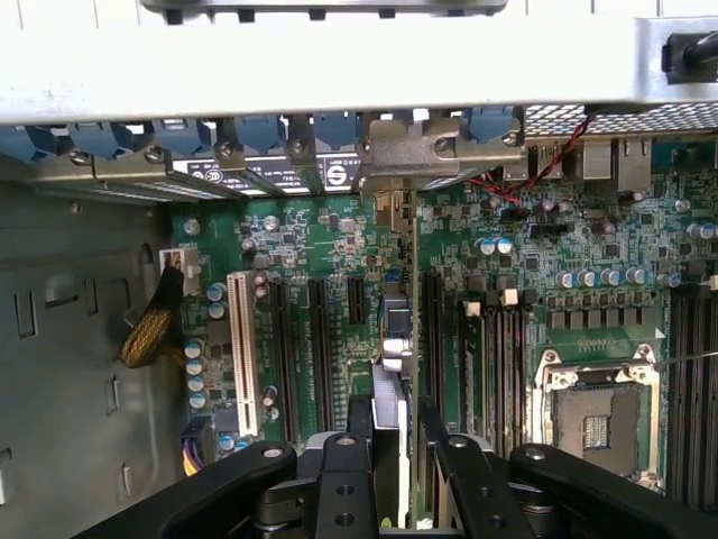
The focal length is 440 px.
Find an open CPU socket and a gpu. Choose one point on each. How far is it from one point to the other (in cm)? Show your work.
Open CPU socket: pixel (595, 422), depth ≈ 25.4 cm
Gpu: pixel (395, 337), depth ≈ 14.5 cm
Difference in the image plane ≈ 14.1 cm
Depth difference = 25.4 − 14.5 = 10.9 cm
Distance = √(difference in the image plane² + depth difference²) = √(14.1² + 10.9²) = 17.8 cm
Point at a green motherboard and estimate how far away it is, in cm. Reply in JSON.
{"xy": [314, 248], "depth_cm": 23.8}
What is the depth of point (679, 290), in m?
0.25
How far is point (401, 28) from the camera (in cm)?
8.3
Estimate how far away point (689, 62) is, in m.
0.09
